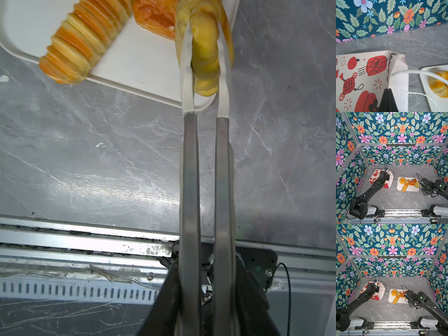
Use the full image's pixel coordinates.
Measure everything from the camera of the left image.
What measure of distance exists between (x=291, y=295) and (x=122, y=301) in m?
0.33

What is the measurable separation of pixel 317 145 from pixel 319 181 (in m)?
0.06

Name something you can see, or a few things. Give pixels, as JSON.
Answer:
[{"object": "yellow pastry", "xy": [205, 55]}]

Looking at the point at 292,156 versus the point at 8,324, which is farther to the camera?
the point at 8,324

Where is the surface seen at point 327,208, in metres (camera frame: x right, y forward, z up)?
(0.308, 0.313, -0.074)

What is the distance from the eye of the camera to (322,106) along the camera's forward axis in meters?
0.28

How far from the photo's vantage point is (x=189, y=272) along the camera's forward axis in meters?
0.07

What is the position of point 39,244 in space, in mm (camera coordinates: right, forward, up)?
(-198, 354, -115)

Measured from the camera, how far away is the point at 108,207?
0.34m

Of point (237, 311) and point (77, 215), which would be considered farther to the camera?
point (77, 215)

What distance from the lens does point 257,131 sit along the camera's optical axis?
29.9cm

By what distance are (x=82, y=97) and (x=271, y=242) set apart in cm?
39.7

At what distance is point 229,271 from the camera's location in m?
0.07

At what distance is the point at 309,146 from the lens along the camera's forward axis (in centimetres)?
29.6

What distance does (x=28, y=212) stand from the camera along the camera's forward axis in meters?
0.35

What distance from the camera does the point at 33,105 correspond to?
318 mm

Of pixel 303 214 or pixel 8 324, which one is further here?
pixel 8 324

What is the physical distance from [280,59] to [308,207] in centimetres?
25.7
